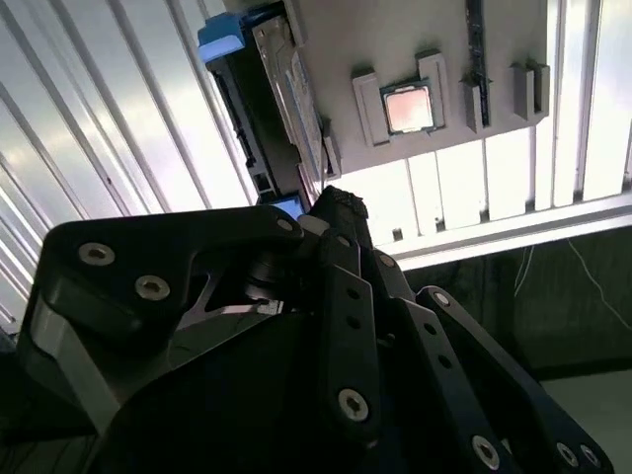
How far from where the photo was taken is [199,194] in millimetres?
355

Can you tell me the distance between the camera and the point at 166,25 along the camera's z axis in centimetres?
28.1

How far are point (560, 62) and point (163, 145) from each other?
1.041 ft

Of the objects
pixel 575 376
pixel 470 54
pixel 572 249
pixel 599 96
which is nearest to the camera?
pixel 470 54

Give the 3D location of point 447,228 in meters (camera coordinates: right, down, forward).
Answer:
(0.125, -0.006, 0.366)

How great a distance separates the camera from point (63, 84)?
12.00 inches

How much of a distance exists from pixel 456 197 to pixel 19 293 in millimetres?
468

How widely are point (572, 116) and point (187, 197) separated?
33.0 cm

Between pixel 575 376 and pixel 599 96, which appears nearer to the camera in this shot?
pixel 599 96

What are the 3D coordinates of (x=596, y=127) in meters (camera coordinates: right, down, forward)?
(0.227, -0.086, 0.311)

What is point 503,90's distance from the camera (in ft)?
0.943

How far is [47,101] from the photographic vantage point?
1.025 ft

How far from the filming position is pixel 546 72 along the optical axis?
0.262 m

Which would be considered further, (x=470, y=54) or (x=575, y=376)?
(x=575, y=376)

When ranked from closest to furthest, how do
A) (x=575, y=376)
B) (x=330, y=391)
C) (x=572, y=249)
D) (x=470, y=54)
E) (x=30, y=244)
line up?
1. (x=330, y=391)
2. (x=470, y=54)
3. (x=30, y=244)
4. (x=572, y=249)
5. (x=575, y=376)

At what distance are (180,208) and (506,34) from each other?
0.975 feet

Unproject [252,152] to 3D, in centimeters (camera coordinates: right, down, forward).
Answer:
(-2.6, -3.5, 16.8)

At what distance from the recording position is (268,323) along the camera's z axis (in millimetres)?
83

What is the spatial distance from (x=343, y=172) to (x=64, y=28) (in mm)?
234

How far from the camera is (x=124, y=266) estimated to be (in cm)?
7.3

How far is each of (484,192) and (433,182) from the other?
0.048m

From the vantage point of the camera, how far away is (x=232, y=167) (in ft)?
1.114

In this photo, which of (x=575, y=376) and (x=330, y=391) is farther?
(x=575, y=376)
